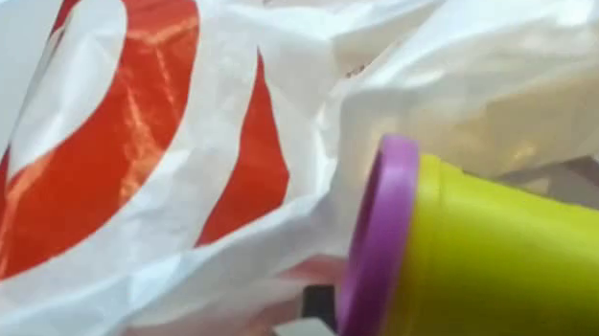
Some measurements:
Need the farther of the spot at (545, 256) and the spot at (411, 103) from the camera. -> spot at (411, 103)
what depth is the purple lid at (378, 248) at
I need it in mm. Number only. -> 122
Range to the yellow modelling-dough tub at (518, 272) (mm)? Number only. -> 125
Tell me whether the spot at (128, 167) is closer to the camera than the spot at (433, 241). -> nope
Please verify whether the lens is less than 420 mm from the spot at (211, 218). -> yep
